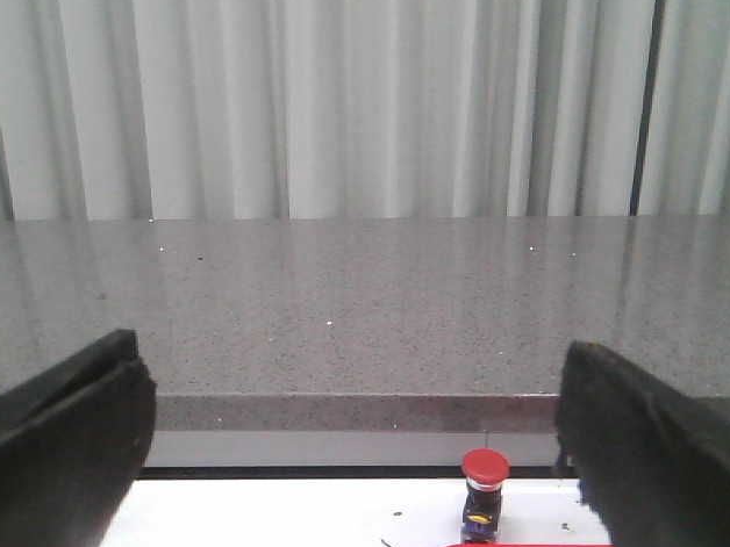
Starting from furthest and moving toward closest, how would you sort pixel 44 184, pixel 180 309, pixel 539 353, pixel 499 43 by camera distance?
pixel 44 184 > pixel 499 43 > pixel 180 309 > pixel 539 353

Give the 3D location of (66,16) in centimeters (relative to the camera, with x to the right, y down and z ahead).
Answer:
(-53.4, -46.0, 100.7)

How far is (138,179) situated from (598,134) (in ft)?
2.989

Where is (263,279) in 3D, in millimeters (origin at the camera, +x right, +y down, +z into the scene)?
(-148, 8, 828)

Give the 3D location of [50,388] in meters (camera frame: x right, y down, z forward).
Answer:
(-0.040, 0.015, 0.074)

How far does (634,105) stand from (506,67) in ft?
0.810

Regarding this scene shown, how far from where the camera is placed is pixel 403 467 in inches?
23.20

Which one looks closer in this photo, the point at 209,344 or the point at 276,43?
the point at 209,344

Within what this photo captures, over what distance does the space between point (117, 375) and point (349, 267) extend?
30.90 inches

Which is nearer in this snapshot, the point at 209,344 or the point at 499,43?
the point at 209,344

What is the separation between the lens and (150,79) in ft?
3.428

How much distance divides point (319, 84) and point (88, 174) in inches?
19.17

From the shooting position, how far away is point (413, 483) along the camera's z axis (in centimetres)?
57.3

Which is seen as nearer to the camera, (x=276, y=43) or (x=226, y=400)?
(x=226, y=400)

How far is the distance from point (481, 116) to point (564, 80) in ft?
0.522

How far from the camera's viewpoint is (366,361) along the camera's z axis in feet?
1.978

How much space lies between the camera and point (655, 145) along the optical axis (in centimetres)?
108.6

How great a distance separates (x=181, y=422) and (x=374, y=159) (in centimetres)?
69.1

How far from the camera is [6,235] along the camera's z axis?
1.066 metres

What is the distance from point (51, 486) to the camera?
2.86 inches

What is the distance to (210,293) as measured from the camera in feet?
2.570

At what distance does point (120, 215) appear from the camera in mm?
1161

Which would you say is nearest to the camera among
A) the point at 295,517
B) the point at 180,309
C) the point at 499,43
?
the point at 295,517
